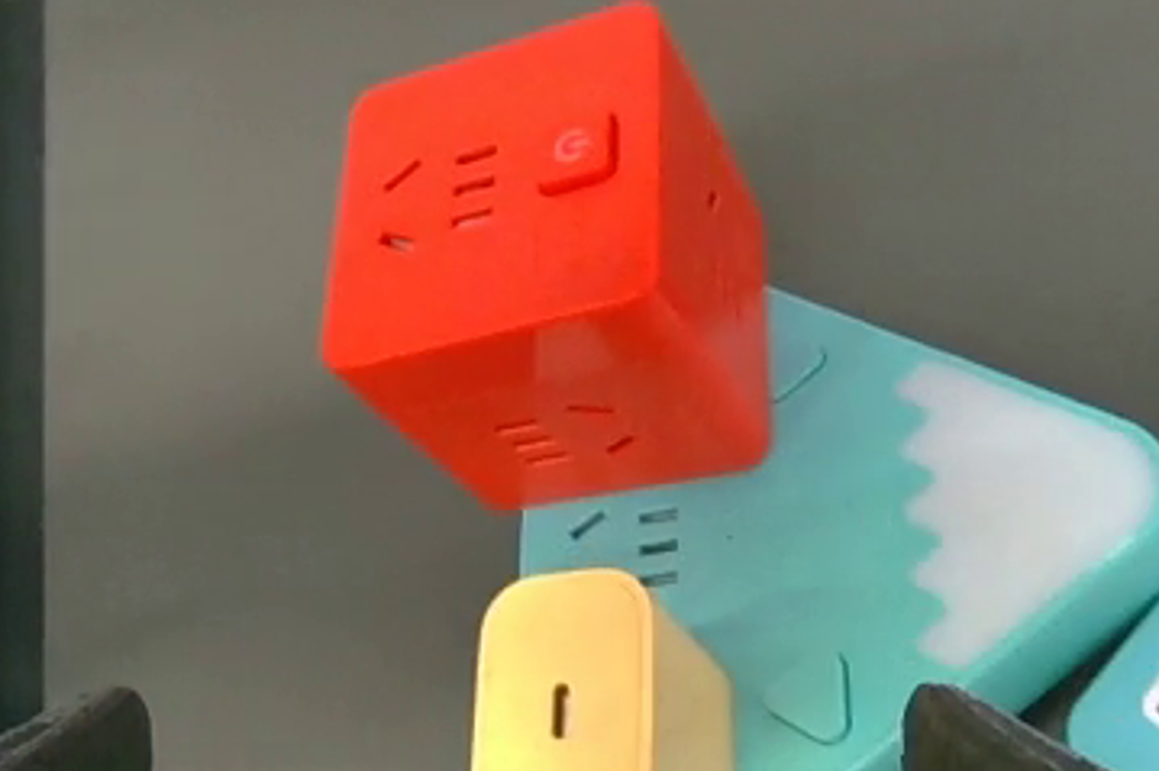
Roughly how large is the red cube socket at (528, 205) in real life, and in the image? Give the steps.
Real size ≈ 7.9 cm
Edges: (500, 45), (579, 496)
Apparent size = sqrt((579 - 500)^2 + (496 - 45)^2) = 458 px
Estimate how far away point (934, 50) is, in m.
0.306
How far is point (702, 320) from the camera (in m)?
0.200
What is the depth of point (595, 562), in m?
0.233
